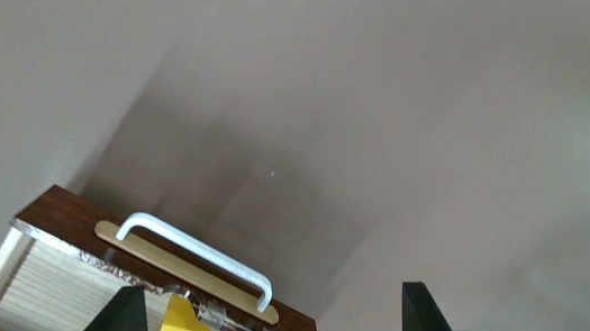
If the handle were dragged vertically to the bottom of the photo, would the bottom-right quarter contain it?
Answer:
no
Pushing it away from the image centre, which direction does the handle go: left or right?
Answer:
left
